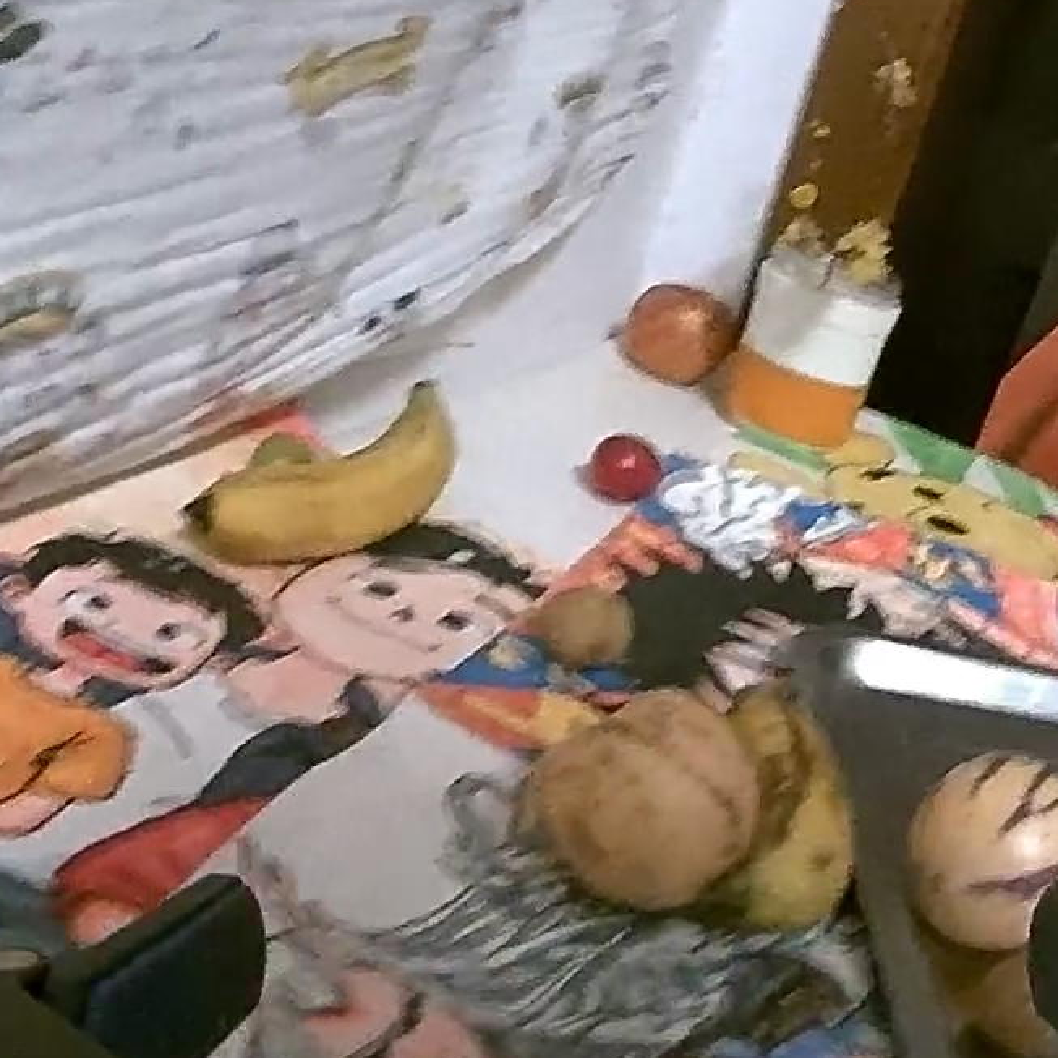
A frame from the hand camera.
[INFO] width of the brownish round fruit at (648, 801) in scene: 49 mm.
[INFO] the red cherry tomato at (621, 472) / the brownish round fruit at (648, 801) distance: 282 mm.
